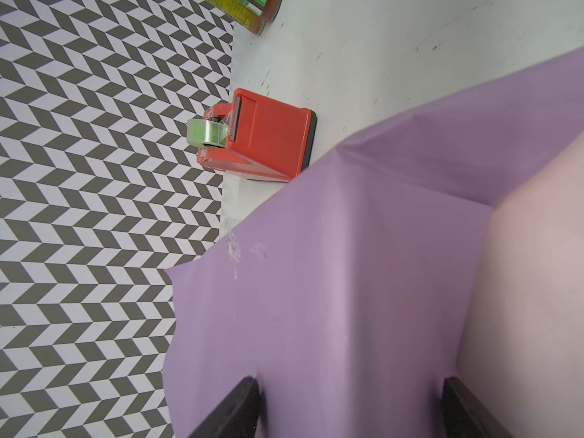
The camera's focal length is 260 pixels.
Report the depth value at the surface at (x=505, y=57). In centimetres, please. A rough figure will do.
10

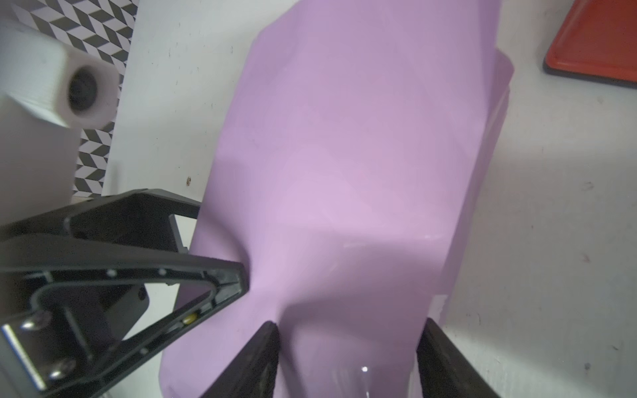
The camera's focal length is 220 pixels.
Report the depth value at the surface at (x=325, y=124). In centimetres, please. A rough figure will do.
8

